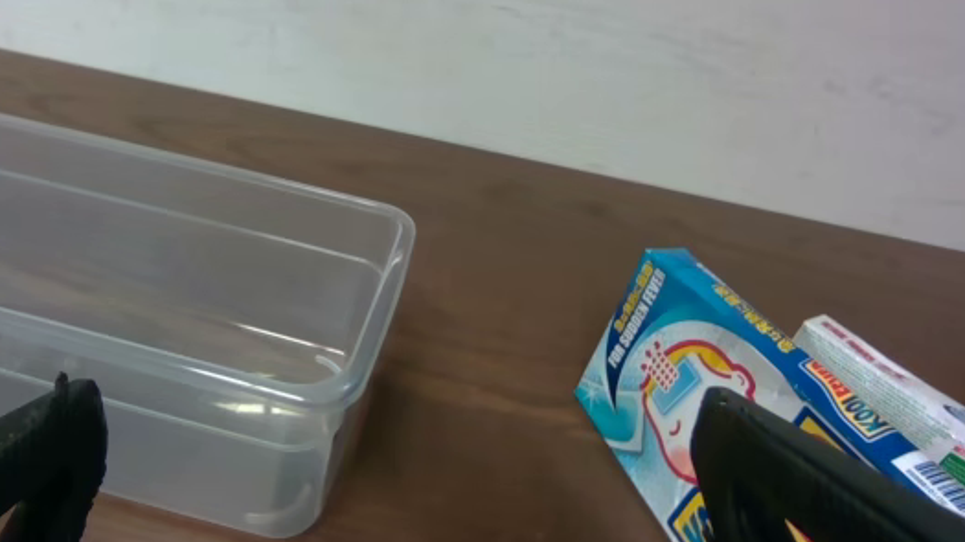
> How far are the pincers' tips from the container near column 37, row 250? Give it in meters. Reply in plain English.
About 0.313 m.
